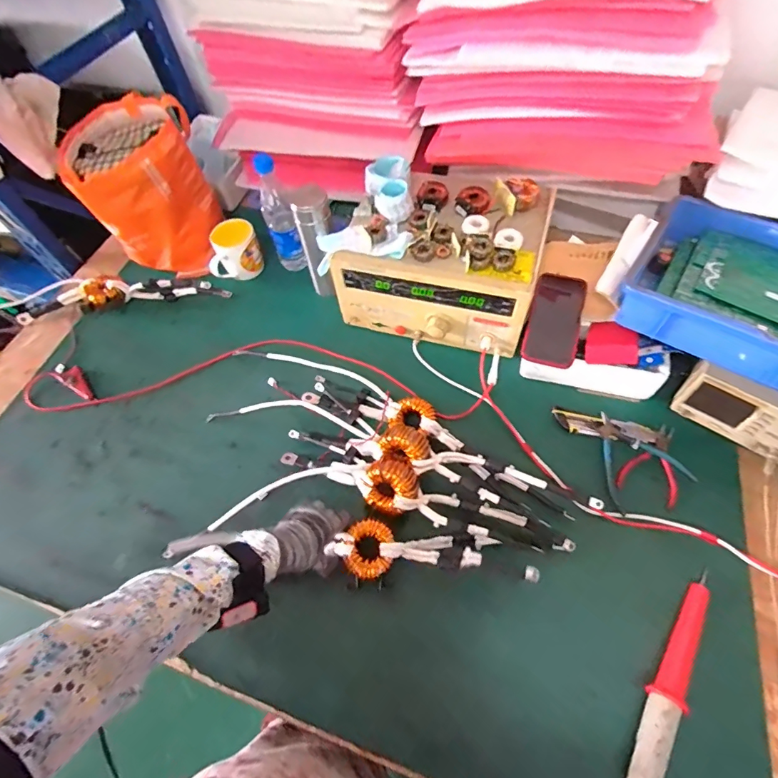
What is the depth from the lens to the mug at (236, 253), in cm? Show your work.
Edge pixels: (236, 217), (236, 280)
Actual size across the view ~ 12.7 cm
Size in the image = 280 - 217 = 63 px
Focal length ~ 430 px
Depth = focal length * actual size / size in the image = 430 * 12.7 / 63 = 86.7 cm
